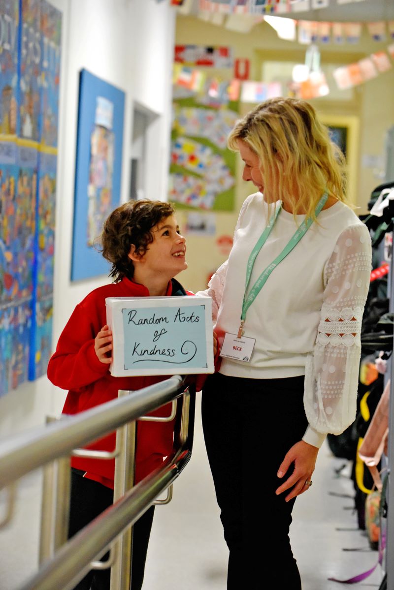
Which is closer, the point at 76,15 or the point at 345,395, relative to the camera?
the point at 345,395

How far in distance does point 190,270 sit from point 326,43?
2798 mm

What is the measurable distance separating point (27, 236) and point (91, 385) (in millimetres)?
1953

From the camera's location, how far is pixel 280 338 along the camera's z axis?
1598 mm

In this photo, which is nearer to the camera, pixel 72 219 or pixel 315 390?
pixel 315 390

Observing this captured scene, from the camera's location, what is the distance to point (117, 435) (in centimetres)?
144

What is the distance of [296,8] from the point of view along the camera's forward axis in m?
5.64

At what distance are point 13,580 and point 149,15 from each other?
4815 mm

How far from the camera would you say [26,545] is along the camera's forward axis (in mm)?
2965

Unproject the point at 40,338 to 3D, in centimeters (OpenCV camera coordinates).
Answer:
(-79, 22, 371)

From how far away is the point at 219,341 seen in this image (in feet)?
5.61

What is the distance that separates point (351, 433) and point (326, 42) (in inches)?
173

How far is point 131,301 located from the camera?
1.50 meters

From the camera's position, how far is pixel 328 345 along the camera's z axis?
156 centimetres

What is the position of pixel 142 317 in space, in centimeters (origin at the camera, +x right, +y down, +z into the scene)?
(-11, 5, 152)

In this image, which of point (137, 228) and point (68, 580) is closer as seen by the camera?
point (68, 580)

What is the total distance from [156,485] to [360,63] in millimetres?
6889

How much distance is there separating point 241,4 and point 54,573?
4266mm

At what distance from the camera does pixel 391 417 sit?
225 centimetres

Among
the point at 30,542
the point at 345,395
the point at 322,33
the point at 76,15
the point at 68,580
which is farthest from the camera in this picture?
the point at 322,33

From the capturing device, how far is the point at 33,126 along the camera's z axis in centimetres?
345

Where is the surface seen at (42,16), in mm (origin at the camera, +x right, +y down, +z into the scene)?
(-733, -1319, 3486)

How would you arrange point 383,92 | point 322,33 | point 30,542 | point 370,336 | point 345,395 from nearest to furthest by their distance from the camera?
point 345,395
point 370,336
point 30,542
point 322,33
point 383,92
